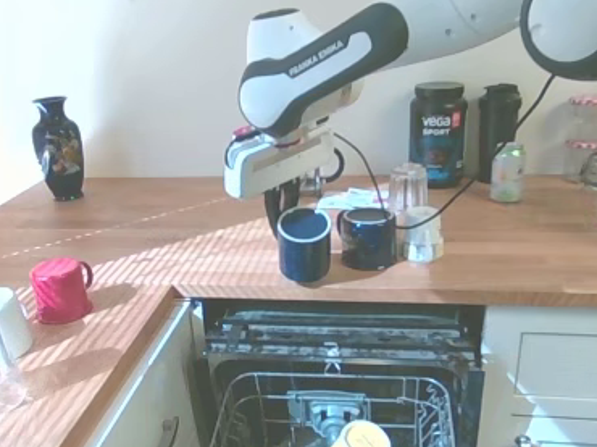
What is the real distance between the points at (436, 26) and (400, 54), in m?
0.04
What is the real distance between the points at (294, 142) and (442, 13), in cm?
35.3
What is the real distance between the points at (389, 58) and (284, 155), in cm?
32.6
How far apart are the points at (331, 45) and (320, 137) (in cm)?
31.6
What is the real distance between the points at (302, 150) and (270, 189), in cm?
7.9
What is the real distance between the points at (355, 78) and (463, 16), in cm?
12.5
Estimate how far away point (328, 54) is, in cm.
70.0
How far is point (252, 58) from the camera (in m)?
0.88
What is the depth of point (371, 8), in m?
0.66
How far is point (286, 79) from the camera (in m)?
0.75
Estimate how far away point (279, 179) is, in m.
0.98
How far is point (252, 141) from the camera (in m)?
0.94
